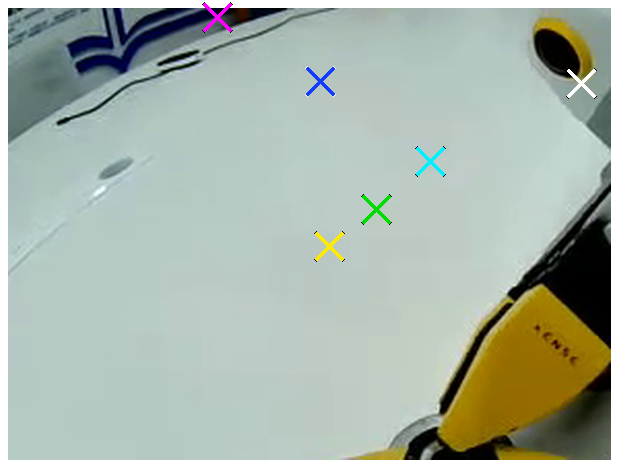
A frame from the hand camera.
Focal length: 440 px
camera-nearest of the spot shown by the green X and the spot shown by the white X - the spot shown by the white X
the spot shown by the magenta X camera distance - 2308 millimeters
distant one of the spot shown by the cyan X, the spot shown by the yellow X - the spot shown by the cyan X
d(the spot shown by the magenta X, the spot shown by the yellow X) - 2485 millimeters
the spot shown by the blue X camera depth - 506 millimeters
